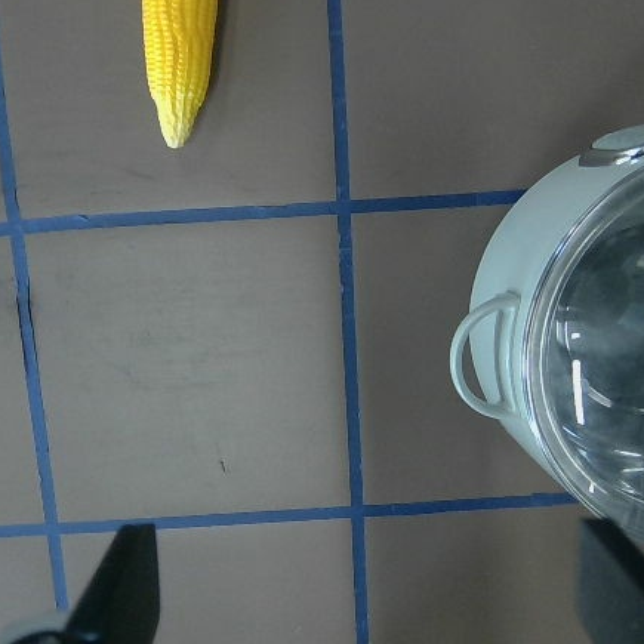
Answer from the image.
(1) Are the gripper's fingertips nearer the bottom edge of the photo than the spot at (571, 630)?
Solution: no
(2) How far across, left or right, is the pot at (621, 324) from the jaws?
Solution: right by 202 mm
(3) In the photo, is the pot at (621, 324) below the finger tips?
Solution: no
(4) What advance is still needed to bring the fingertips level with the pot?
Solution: 309 mm
